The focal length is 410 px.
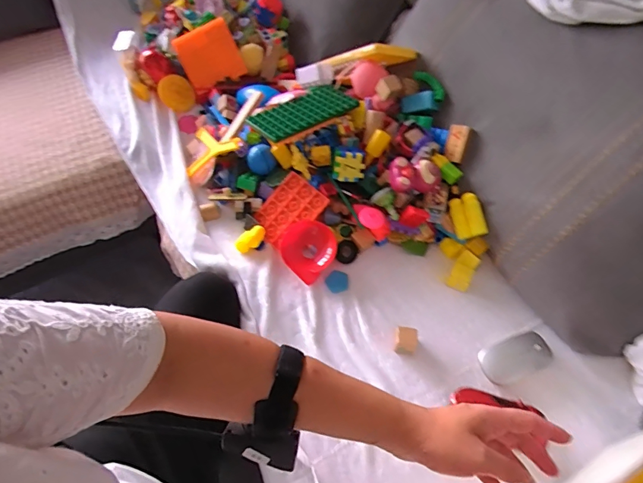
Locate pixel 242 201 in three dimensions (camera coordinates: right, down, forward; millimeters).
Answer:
(-145, -72, 742)

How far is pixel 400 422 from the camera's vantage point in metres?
0.35

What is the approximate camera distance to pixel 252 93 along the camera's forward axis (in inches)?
32.77

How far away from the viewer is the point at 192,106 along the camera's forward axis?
904 millimetres

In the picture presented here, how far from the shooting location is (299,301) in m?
0.65

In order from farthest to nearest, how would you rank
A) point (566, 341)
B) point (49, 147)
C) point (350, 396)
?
point (49, 147) → point (566, 341) → point (350, 396)

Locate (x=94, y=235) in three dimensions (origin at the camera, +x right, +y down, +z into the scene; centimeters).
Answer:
(-48.2, -1.3, 86.5)

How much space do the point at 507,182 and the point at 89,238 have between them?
2.695 ft

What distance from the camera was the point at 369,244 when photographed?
0.71m

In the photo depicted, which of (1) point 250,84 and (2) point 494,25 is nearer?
(2) point 494,25

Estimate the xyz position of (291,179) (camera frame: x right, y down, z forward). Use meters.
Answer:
(-0.054, -0.111, 0.734)

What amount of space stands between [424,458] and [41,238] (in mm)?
832

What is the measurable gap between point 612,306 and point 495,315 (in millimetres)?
155

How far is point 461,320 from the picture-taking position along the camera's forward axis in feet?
2.11

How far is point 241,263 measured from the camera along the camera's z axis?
68.6cm

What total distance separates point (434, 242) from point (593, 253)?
0.23 m

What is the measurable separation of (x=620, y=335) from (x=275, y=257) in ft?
1.74

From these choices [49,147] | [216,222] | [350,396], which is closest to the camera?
[350,396]

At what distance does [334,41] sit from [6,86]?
80.7 centimetres

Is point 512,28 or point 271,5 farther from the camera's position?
point 271,5

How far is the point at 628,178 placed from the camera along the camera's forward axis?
526mm

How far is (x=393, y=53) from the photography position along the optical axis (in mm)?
732

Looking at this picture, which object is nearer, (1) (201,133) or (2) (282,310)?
(2) (282,310)
